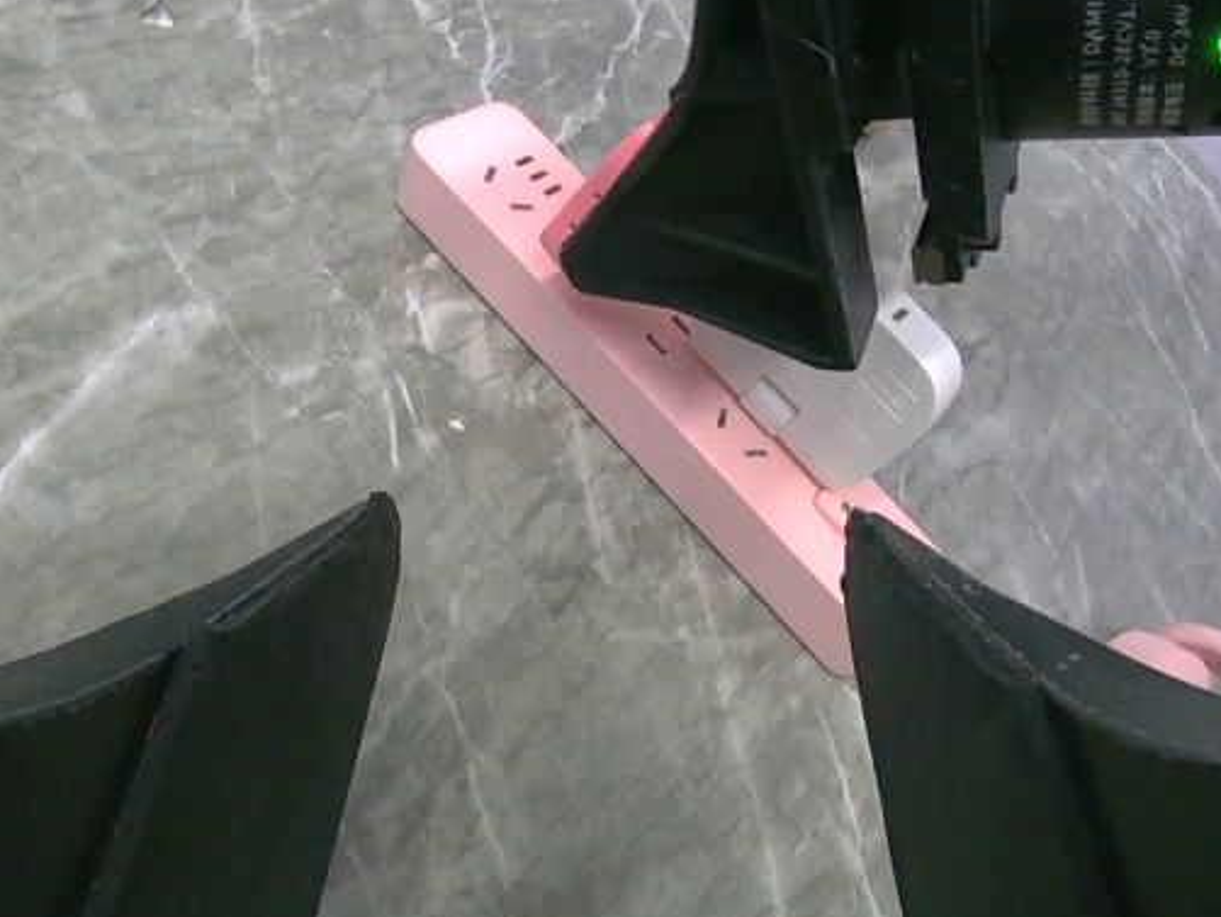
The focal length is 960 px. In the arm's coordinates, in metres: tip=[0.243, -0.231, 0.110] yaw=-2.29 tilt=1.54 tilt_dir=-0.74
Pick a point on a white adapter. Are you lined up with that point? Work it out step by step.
White adapter: pixel (845, 422)
Spot straight below the gripper: (441, 720)
Error right in the picture ≈ 0.084 m
Error up in the picture ≈ 0.079 m
Picture right, in the arm's axes = (cos(yaw), sin(yaw)) = (cos(-2.29), sin(-2.29)) = (-0.659, -0.752)
Picture up, in the arm's axes = (-sin(yaw), cos(yaw)) = (0.752, -0.659)
Move = error right · picture right + error up · picture up = 0.084 · (-0.659, -0.752) + 0.079 · (0.752, -0.659) = (0.004, -0.115) m
Goal = tip + move = (0.243, -0.231) + (0.004, -0.115) = (0.247, -0.346) m
Distance to move = √(0.004² + (-0.115)²) = 0.115 m
Lined up (within 0.02 m)? 0.115 ≥ 0.02, so no
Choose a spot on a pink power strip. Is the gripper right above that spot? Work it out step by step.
Pink power strip: pixel (490, 188)
Spot straight below the gripper: (441, 720)
Error right in the picture ≈ -0.017 m (measured in the arm's xy plane; from this camera angle, the point appears right of the landing spot)
Error up in the picture ≈ 0.144 m
Picture right, in the arm's axes = (cos(yaw), sin(yaw)) = (cos(-2.29), sin(-2.29)) = (-0.659, -0.752)
Picture up, in the arm's axes = (-sin(yaw), cos(yaw)) = (0.752, -0.659)
Move = error right · picture right + error up · picture up = -0.017 · (-0.659, -0.752) + 0.144 · (0.752, -0.659) = (0.119, -0.082) m
Goal = tip + move = (0.243, -0.231) + (0.119, -0.082) = (0.362, -0.313) m
Distance to move = √(0.119² + (-0.082)²) = 0.145 m
Lined up (within 0.02 m)? 0.145 ≥ 0.02, so no
